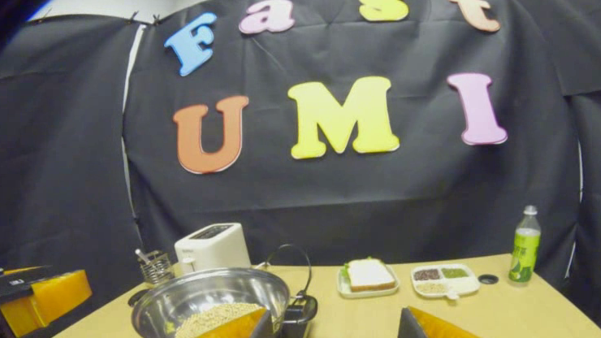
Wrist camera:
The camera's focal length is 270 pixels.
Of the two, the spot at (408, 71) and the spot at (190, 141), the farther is the spot at (190, 141).
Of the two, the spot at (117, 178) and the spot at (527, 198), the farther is the spot at (117, 178).
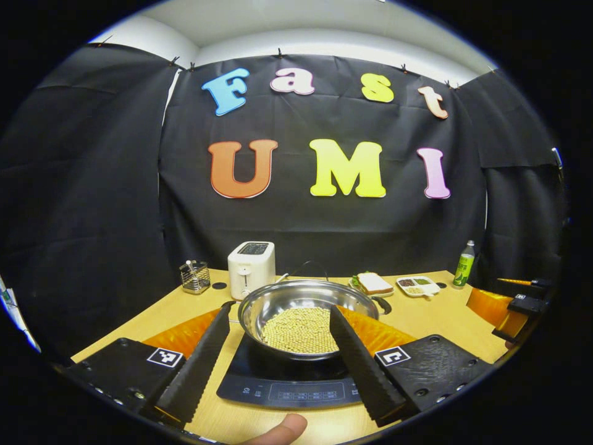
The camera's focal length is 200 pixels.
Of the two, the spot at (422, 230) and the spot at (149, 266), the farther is the spot at (422, 230).
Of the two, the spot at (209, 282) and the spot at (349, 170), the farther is the spot at (349, 170).
